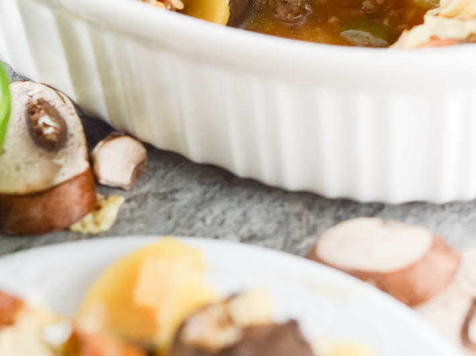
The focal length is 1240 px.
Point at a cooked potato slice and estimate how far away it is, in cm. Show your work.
Location: (149, 292)
Edge pixels: (84, 324), (205, 264)
Span in pixels = √((205 - 84)² + (324 - 264)²) = 135 px
True span ≈ 3.2 cm
Distance = focal length × true span / span in pixels = 1240 × 3.2 / 135 = 29.4 cm
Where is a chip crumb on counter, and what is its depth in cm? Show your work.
Location: (100, 215)
Edge pixels: (76, 233), (125, 197)
Span in pixels = √((125 - 76)² + (233 - 197)²) = 61 px
True span ≈ 1.6 cm
Distance = focal length × true span / span in pixels = 1240 × 1.6 / 61 = 32.5 cm
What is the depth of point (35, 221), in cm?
32.4
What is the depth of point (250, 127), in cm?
31.5
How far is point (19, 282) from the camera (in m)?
0.30
